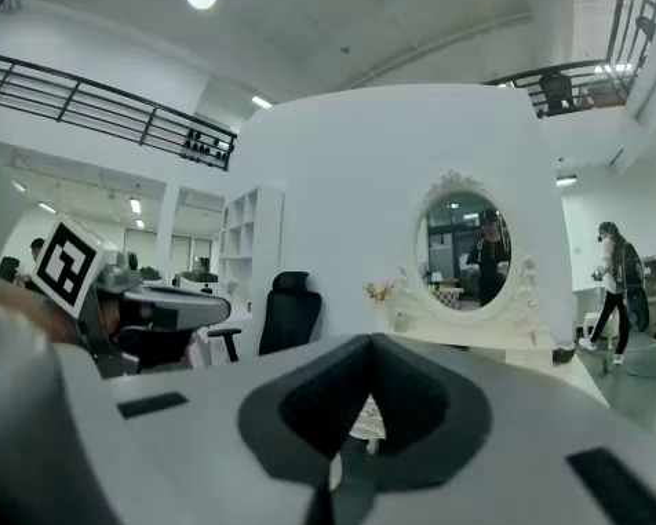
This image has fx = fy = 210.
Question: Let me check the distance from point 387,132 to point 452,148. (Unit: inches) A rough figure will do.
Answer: 19 in

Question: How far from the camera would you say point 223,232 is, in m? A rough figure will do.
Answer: 2.42 m

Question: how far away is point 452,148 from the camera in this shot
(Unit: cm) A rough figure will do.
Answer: 84 cm

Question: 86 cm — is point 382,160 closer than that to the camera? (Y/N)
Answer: N

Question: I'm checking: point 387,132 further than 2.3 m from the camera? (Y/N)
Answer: N

